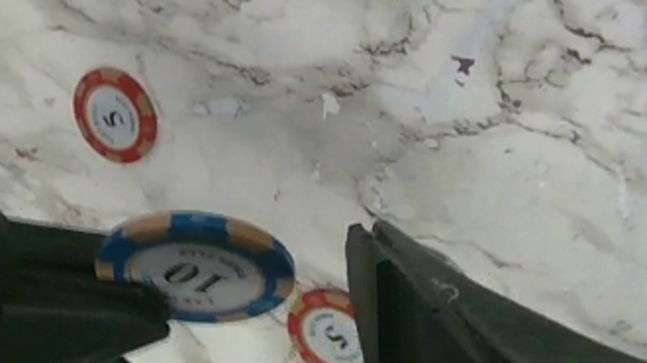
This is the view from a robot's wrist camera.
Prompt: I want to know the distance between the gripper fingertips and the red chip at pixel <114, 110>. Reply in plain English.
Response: The red chip at pixel <114, 110> is 16.3 centimeters away.

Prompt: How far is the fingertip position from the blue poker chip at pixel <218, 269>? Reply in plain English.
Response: About 0.9 centimeters.

